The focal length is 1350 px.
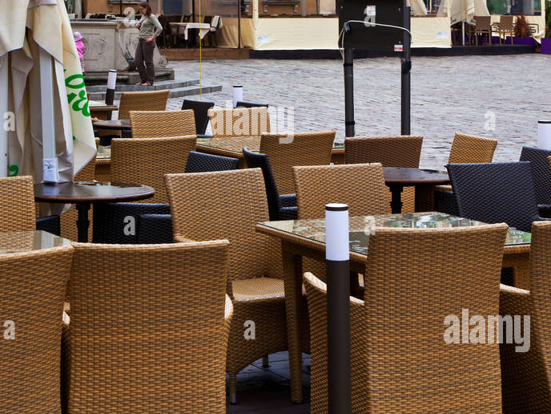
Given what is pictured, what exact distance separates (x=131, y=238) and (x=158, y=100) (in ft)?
16.4

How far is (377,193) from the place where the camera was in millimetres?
6469

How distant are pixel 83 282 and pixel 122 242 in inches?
93.3

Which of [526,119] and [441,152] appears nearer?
[441,152]

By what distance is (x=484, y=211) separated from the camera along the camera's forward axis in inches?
269

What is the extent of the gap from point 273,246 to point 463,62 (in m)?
27.9

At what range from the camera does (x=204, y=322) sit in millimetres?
4231

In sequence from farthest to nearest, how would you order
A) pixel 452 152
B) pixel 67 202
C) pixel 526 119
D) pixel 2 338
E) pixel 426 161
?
1. pixel 526 119
2. pixel 426 161
3. pixel 452 152
4. pixel 67 202
5. pixel 2 338

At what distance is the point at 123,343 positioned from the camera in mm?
4154

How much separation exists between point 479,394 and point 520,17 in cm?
3652

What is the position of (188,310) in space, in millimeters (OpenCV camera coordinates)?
(-270, 320, 4193)

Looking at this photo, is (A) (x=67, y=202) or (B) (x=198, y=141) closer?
(A) (x=67, y=202)

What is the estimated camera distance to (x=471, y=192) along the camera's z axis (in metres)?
6.82

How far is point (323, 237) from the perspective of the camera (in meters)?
5.30

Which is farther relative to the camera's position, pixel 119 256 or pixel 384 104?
pixel 384 104

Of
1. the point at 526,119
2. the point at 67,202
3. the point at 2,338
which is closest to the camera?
the point at 2,338

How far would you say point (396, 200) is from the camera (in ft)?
25.6

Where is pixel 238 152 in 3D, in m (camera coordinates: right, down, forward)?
(-0.23, -0.33, 8.28)

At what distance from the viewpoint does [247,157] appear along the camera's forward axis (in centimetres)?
731

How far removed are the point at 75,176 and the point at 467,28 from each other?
32.8m

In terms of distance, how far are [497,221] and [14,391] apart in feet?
11.5

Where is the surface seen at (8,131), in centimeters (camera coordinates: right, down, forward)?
(-137, -38, 688)

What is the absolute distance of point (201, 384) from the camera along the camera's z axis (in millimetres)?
4249
